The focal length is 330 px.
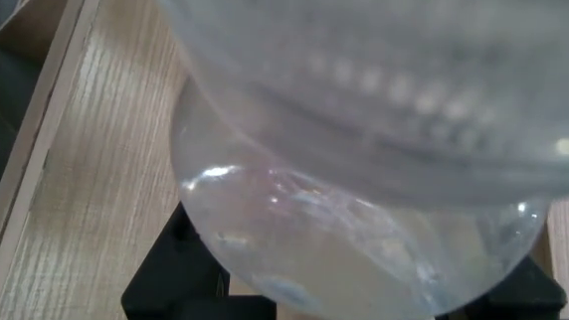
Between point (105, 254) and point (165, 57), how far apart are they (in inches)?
5.70

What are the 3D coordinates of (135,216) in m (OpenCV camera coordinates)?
(-0.099, 0.038, 0.218)

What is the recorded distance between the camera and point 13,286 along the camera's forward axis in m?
0.165

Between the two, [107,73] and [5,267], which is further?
[107,73]

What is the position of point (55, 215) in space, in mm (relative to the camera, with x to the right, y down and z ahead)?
(-127, 31, 180)

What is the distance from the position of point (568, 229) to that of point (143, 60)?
0.376m

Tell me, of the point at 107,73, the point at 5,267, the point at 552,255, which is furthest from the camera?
the point at 552,255

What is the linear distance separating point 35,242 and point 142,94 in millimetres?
110

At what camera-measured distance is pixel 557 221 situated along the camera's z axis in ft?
0.928

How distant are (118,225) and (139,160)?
4.4cm

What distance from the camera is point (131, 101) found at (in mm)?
221

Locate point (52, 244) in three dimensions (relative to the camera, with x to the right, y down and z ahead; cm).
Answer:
(-12.7, 4.7, 17.8)

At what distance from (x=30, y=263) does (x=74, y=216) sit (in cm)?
3.0

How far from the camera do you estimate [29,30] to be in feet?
2.118

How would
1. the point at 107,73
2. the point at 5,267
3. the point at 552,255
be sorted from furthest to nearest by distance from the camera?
1. the point at 552,255
2. the point at 107,73
3. the point at 5,267

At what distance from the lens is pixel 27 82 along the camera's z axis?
0.745 metres

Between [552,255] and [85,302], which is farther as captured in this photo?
[552,255]

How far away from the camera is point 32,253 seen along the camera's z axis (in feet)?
0.562

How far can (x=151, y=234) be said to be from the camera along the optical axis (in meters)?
0.226

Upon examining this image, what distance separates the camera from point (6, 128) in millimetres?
706

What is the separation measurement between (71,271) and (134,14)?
172mm

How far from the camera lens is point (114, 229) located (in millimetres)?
206

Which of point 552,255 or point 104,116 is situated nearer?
point 104,116
